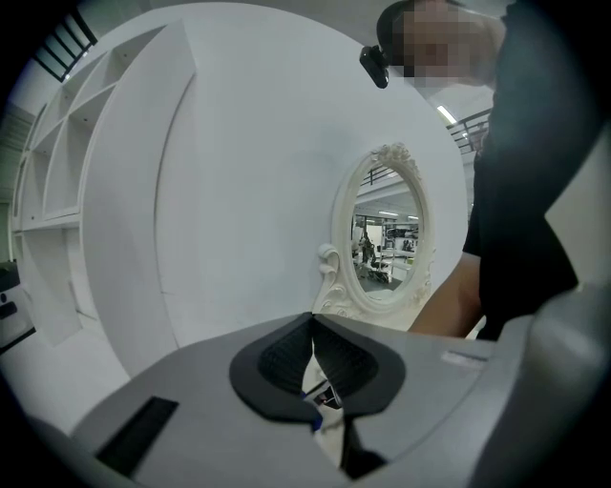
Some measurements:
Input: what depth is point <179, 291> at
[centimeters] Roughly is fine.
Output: Approx. 37 centimeters.
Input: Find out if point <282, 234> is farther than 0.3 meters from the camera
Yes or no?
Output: Yes.
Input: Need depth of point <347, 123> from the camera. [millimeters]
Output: Approx. 441 millimeters.
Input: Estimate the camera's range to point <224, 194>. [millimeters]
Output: Approx. 380 millimeters.
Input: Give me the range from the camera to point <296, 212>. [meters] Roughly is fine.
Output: Approx. 0.44 meters.
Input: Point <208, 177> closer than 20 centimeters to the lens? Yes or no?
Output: No.
